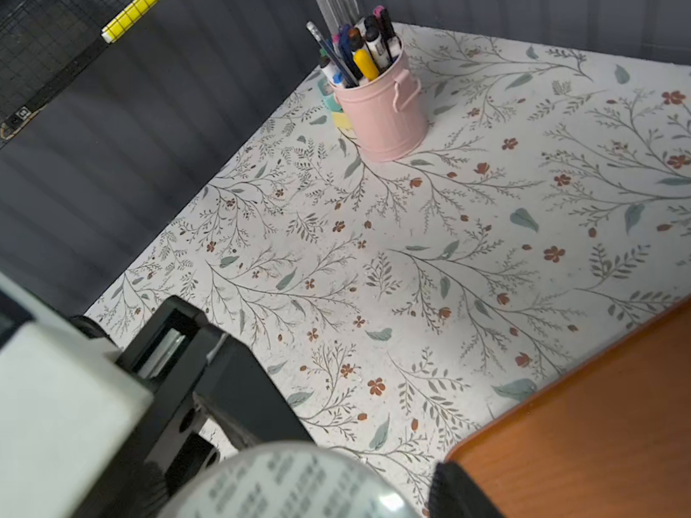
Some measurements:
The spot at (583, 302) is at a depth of 38.5cm.
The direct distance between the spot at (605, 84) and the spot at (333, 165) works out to 32.4cm.
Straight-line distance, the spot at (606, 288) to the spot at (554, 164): 13.9cm.
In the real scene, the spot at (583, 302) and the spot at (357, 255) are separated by 22.6cm, point to point.
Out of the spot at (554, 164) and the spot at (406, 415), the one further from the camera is the spot at (554, 164).
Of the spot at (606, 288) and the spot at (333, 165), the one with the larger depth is the spot at (333, 165).
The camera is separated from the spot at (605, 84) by 48.7cm.
